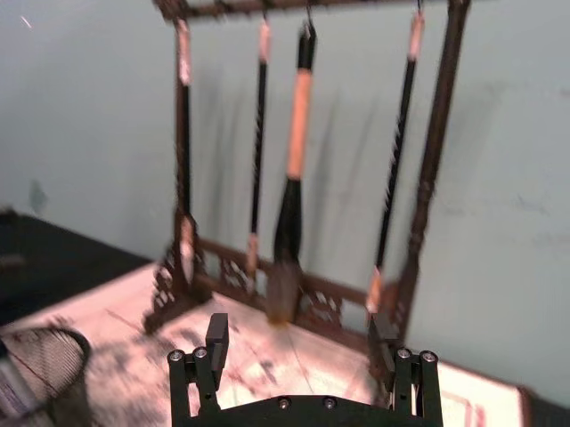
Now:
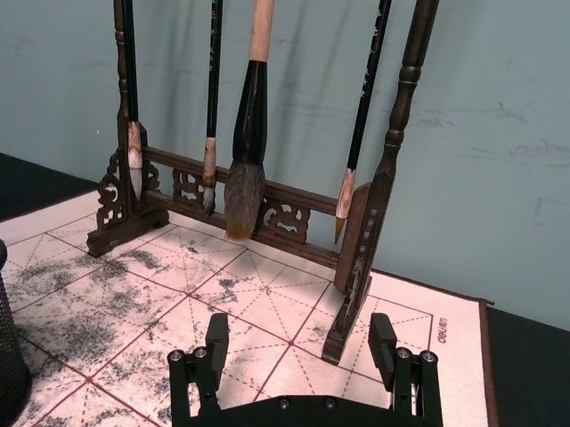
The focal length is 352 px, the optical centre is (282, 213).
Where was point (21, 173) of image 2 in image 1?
[86, 249]
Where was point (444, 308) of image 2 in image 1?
[481, 393]
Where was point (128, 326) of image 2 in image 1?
hidden
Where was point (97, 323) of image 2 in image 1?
[151, 403]
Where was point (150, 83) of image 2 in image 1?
[200, 174]
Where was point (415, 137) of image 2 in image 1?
[441, 225]
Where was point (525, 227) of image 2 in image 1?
out of view
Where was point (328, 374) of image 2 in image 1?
out of view
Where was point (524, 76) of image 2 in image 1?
[539, 173]
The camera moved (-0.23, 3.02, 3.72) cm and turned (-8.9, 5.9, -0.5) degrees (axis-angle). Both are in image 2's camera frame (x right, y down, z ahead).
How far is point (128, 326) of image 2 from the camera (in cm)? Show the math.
In image 1: hidden, so can't triangulate
Estimated depth ~ 27.2 cm
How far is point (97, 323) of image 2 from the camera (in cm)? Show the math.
In image 1: (151, 403)
Lens distortion: small
Corrected for the turn = (151, 403) rotated by (8.9, -5.9, 0.5) degrees = (117, 343)
Disparity in x = 117 - 97 = 20 px
Pixels from centre = 117 - 282 = -165 px
Depth = (focal length * move right - pixels from centre * move ahead) / disparity = (352 * (-0.23) - (-165) * 3.72) / 20 = (-80.96 - (-613.8)) / 20 = 532.84 / 20 = 26.6 cm
